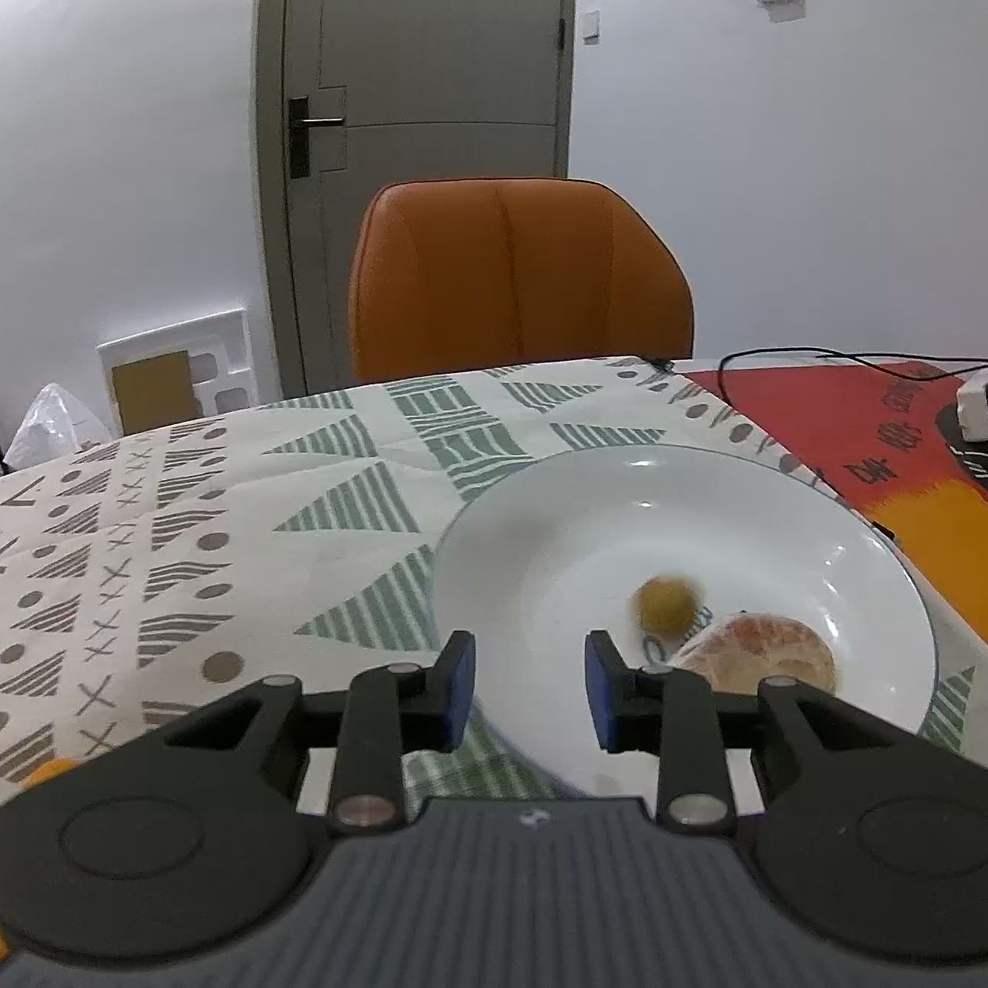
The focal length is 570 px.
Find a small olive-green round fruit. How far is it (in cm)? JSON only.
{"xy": [667, 600], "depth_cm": 22.3}
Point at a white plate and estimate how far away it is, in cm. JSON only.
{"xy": [544, 563], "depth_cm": 25.2}
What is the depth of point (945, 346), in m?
0.642
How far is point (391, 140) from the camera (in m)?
1.262
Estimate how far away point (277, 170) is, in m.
1.184
